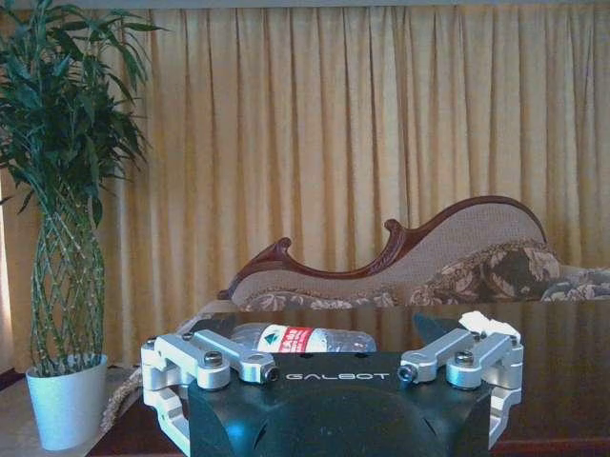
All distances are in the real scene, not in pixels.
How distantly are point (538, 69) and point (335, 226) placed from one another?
1.716m

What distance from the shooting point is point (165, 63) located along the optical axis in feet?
7.804

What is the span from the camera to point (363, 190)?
95.25 inches

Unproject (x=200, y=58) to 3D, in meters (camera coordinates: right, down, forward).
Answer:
(-0.676, -1.119, 2.387)

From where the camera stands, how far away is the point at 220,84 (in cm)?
239.8

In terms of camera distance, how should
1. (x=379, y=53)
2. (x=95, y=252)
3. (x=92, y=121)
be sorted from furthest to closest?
(x=379, y=53)
(x=95, y=252)
(x=92, y=121)

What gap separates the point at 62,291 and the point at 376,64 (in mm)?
2230

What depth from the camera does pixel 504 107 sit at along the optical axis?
2.478m

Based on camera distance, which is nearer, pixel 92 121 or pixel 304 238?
pixel 92 121

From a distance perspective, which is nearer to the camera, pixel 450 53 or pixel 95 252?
pixel 95 252

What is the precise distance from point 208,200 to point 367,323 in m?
1.985

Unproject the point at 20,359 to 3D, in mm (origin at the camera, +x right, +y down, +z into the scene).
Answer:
(-1848, 816, 2407)

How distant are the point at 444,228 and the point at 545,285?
51.5cm

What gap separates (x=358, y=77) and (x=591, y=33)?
160.4cm

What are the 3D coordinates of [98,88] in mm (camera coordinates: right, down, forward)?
(-1003, -703, 1799)

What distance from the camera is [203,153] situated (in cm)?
241.1

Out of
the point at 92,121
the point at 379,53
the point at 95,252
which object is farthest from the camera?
the point at 379,53

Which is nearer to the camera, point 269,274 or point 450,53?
point 269,274

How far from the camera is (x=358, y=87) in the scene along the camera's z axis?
2.408 meters

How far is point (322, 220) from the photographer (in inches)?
96.12

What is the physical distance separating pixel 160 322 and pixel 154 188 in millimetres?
860

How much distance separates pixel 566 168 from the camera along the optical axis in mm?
2474

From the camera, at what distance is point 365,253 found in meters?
2.438
